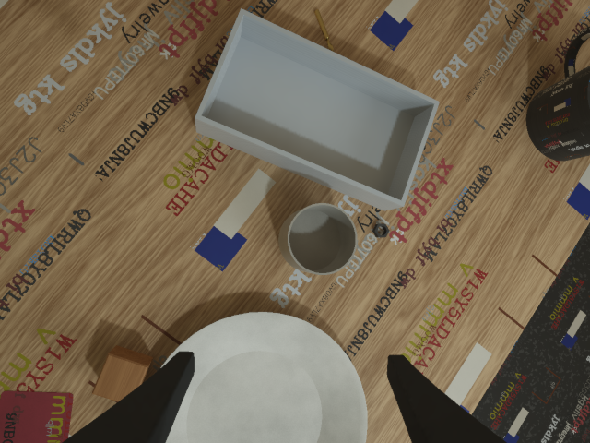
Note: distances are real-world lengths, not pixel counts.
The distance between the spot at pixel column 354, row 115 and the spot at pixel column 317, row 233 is 11.8 cm.
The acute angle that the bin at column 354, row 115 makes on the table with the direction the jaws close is 20°.
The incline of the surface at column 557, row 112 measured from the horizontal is 89°.
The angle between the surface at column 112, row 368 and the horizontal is 0°.
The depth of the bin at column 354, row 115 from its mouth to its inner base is 3.9 cm.
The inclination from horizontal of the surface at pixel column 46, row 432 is 0°.
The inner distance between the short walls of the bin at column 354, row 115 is 18.3 cm.
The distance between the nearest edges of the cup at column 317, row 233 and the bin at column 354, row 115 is 2.3 cm.
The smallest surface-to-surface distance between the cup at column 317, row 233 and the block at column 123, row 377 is 14.0 cm.
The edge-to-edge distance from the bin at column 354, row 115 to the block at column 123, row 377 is 19.5 cm.
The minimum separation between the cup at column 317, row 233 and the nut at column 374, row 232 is 3.2 cm.
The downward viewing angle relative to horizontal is 78°.
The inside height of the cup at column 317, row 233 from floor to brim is 4.3 cm.
